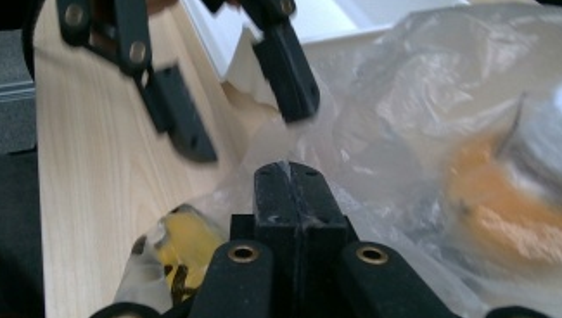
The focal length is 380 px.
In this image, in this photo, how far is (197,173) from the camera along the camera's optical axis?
0.29 meters

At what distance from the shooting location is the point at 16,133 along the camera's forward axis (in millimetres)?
1030

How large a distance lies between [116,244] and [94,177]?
6.1cm

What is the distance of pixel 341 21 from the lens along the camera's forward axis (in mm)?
443

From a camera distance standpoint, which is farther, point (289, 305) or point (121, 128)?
point (121, 128)

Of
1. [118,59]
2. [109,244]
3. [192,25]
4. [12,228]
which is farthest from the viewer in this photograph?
[192,25]

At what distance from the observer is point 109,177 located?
276 mm

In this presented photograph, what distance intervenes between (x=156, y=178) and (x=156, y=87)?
0.16 m

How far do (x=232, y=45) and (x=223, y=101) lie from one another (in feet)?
0.27

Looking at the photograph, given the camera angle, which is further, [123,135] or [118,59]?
[123,135]

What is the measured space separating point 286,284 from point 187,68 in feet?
1.05

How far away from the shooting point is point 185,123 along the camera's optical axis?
0.439 ft

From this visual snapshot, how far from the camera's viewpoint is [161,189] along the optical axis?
276 millimetres

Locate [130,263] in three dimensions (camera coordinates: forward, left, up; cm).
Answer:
(22.8, 9.5, -6.6)

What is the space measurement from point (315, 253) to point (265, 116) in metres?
0.27

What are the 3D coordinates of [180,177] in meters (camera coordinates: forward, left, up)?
(0.284, 0.078, -0.014)

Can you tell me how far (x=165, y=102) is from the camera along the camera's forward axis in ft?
0.43

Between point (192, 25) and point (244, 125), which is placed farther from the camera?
point (192, 25)

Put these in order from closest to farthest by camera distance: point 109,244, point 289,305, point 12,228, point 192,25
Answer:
1. point 289,305
2. point 109,244
3. point 12,228
4. point 192,25

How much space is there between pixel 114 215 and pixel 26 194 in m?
0.16

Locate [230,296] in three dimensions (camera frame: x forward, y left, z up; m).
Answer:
(0.059, 0.008, -0.022)

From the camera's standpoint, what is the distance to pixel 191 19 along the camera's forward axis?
39.2 cm

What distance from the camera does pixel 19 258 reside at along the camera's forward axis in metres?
0.34
